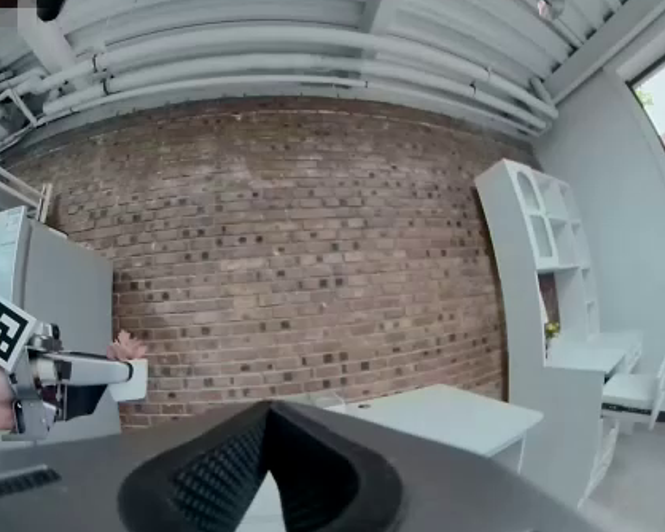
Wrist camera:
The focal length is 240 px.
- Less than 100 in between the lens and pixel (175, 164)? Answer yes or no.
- Yes.
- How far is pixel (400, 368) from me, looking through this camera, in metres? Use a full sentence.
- The distance from the camera to pixel (400, 368) is 1.149 m.
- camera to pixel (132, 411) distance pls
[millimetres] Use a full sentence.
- Seen from the camera, pixel (132, 411) lies at a depth of 732 mm.
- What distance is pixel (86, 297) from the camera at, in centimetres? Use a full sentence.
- From the viewpoint of this photo, pixel (86, 297) is 59.7 cm away.
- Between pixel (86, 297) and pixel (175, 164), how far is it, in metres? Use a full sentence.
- Pixel (86, 297) lies at a distance from pixel (175, 164) of about 0.812 m.
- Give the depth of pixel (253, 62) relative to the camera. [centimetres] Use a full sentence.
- Pixel (253, 62) is at a depth of 106.1 cm.
